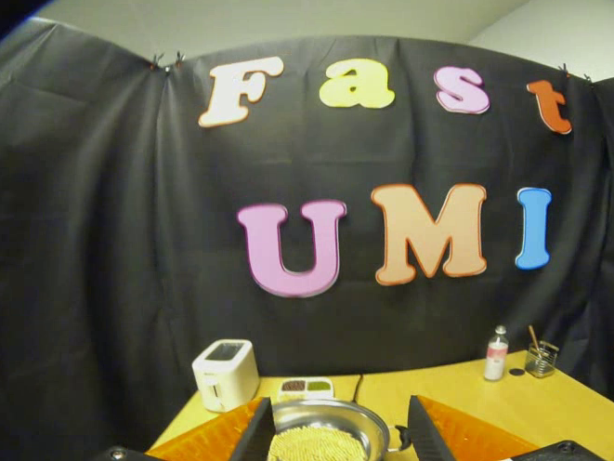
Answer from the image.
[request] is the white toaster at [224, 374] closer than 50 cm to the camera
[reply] No.
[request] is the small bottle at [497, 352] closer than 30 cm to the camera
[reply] No.
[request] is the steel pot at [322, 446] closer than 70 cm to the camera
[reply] Yes.
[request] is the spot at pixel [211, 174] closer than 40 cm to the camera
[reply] No.
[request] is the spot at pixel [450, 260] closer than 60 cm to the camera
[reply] No.
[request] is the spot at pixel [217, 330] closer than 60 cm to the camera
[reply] No.
